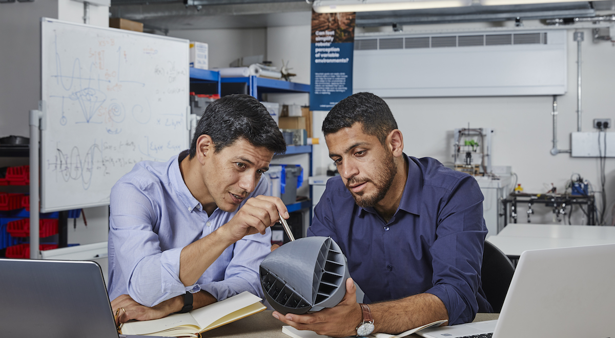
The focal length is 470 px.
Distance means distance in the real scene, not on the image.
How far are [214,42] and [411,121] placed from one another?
2.60 metres

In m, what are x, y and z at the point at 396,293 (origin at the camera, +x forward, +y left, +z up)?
(1.54, -0.29, -0.40)

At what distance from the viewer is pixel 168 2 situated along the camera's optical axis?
194 inches

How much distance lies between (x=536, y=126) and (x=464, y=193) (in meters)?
4.23

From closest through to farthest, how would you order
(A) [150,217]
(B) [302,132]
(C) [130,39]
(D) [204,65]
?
(A) [150,217] < (C) [130,39] < (D) [204,65] < (B) [302,132]

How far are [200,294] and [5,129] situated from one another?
2940 millimetres

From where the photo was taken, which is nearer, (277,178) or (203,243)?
(203,243)

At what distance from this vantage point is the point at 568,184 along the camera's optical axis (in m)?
4.99

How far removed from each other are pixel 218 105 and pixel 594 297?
1.07m

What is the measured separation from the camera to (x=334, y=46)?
4.50m

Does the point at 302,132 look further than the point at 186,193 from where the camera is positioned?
Yes

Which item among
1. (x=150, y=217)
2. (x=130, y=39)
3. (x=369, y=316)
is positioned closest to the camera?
(x=369, y=316)

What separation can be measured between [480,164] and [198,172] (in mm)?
4245

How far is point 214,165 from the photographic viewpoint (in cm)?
141

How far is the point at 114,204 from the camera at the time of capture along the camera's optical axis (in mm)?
1365

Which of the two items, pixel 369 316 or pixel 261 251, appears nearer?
pixel 369 316

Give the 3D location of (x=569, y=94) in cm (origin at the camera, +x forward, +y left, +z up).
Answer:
(504, -278, 79)

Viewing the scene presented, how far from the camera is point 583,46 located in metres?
4.97

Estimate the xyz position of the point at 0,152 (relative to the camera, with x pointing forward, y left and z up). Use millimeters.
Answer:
(2781, 1802, 99)

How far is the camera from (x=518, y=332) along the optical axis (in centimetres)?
83

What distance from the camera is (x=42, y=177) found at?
8.30 ft

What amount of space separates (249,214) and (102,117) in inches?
80.3

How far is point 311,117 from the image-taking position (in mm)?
5113
